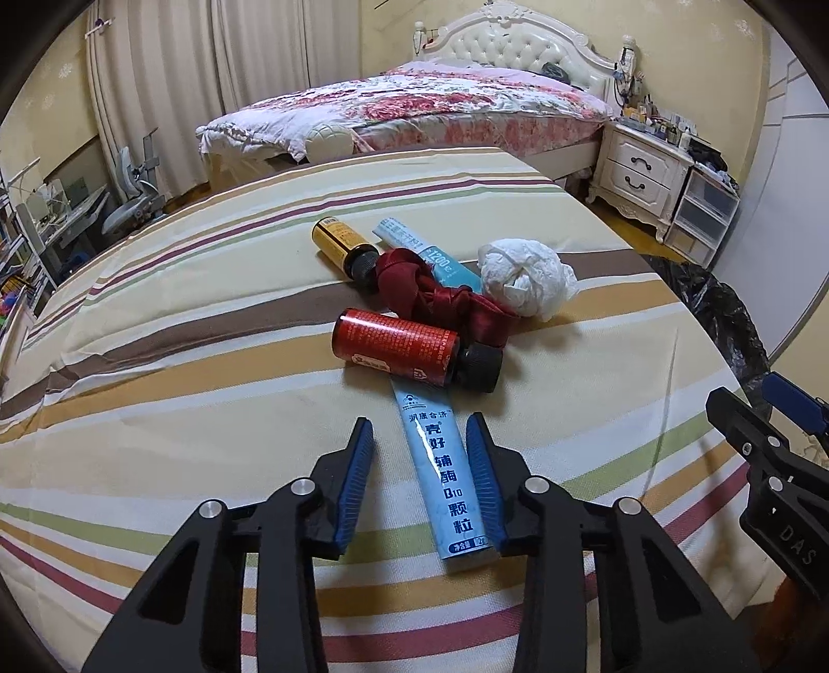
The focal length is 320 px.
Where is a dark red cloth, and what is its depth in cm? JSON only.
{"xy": [410, 290], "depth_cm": 13.6}
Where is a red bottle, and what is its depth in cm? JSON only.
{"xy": [389, 344], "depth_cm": 12.8}
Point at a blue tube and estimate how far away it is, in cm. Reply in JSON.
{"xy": [439, 456], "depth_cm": 11.0}
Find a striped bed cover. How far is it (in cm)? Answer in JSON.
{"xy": [180, 375], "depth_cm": 14.5}
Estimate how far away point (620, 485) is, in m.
0.104
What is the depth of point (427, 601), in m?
0.084
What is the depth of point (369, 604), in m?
0.083
